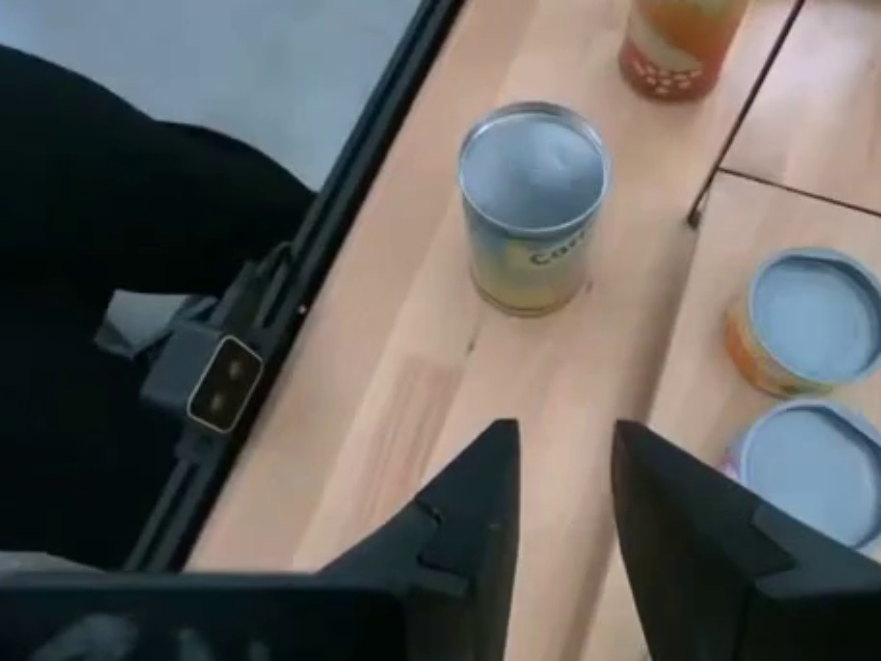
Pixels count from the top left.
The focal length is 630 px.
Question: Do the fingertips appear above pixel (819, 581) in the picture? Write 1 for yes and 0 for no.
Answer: 1

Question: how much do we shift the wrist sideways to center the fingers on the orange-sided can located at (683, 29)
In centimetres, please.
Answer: 8.4 cm to the right

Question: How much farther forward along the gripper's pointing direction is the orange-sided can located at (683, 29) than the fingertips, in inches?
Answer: approximately 11.6 in

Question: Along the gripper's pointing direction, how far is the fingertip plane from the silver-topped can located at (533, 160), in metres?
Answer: approximately 0.190 m

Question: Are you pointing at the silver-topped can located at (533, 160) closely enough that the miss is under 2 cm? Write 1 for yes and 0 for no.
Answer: 0

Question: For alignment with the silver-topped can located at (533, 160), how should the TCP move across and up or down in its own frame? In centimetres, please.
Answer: 0.3 cm to the left; 3.5 cm up

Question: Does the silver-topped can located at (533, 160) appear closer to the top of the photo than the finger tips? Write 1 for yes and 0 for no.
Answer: 1

